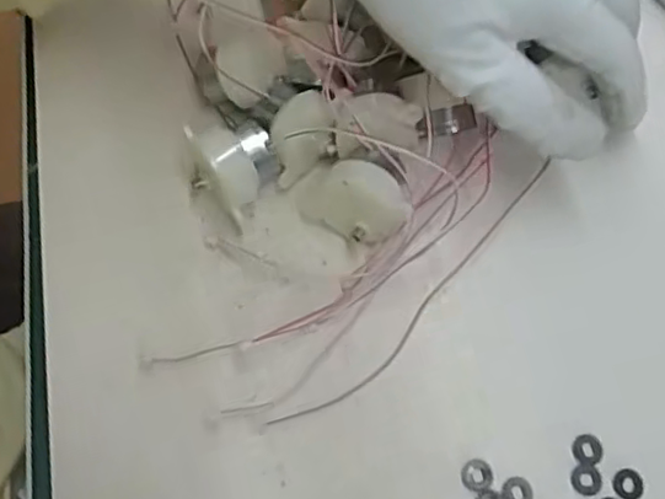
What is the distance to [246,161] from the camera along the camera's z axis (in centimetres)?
29.3

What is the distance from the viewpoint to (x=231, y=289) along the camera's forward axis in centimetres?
30.0

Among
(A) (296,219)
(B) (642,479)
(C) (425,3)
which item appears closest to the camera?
(C) (425,3)

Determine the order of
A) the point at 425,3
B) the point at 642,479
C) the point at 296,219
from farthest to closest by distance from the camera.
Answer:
1. the point at 296,219
2. the point at 642,479
3. the point at 425,3

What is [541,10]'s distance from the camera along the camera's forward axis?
0.249 m

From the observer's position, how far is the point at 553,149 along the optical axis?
27.7 cm

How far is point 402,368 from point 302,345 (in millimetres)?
38

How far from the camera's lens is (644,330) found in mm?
292

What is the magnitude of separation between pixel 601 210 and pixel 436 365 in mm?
92

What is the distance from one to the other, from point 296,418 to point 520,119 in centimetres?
13.3

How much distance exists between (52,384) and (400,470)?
12.6cm

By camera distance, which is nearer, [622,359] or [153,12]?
[622,359]

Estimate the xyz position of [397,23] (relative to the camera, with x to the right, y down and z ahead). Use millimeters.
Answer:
(22, -76, 255)

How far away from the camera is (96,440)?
276mm

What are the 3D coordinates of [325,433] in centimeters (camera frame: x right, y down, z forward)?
(-0.2, 6.5, 28.2)

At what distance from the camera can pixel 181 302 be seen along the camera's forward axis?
0.973ft

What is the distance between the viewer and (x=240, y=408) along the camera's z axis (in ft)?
0.923

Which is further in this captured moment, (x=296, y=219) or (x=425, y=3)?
(x=296, y=219)

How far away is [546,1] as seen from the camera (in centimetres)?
24.7

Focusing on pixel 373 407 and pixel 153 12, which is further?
pixel 153 12

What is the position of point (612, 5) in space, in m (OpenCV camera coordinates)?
(0.102, -0.088, 0.269)

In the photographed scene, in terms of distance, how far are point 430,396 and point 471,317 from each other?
0.034m

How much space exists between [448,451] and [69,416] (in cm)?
13.3
